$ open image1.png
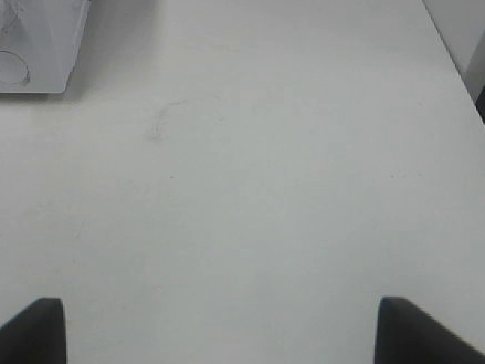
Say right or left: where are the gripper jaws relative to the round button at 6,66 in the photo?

right

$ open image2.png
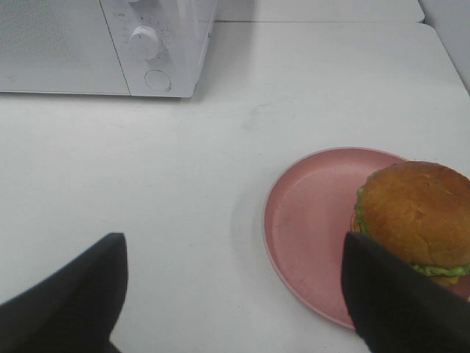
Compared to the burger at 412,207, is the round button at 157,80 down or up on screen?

up

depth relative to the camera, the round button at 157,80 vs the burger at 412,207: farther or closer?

farther

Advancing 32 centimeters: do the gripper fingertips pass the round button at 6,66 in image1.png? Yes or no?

no

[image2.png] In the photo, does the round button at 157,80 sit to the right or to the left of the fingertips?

left

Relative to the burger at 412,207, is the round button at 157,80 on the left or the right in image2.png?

left

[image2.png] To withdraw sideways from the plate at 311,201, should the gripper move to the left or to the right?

left

